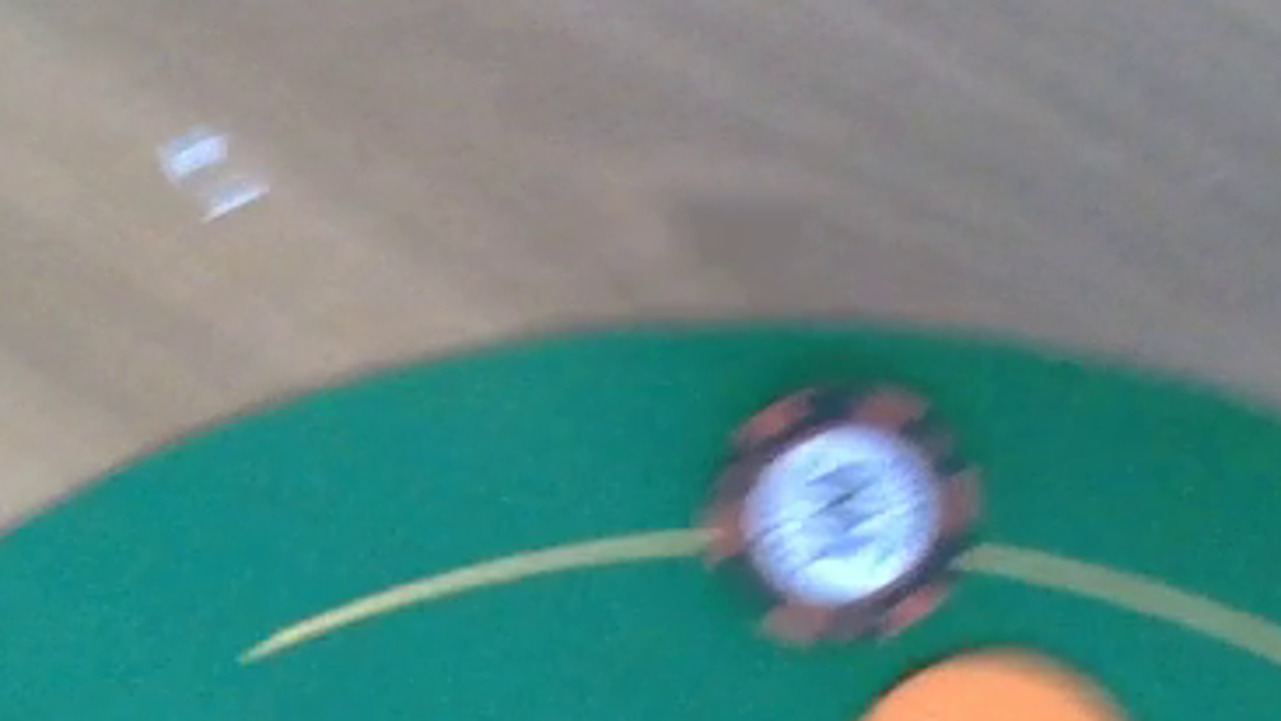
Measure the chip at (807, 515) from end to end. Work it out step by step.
Actual span ≈ 4.3 cm
Edge pixels: (708, 521), (977, 506)
Span in the image = √((977 - 708)² + (521 - 506)²) = 269 px
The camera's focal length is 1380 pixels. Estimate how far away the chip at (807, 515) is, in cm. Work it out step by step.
Distance from the camera = focal length · actual span / span in the image = 1380 · 4.3 / 269 = 22.1 cm
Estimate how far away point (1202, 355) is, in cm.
22.6
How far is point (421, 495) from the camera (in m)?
0.22
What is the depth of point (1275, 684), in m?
0.22
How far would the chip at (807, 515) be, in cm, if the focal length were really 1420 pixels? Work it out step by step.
Distance from the camera = focal length · actual span / span in the image = 1420 · 4.3 / 269 = 22.7 cm
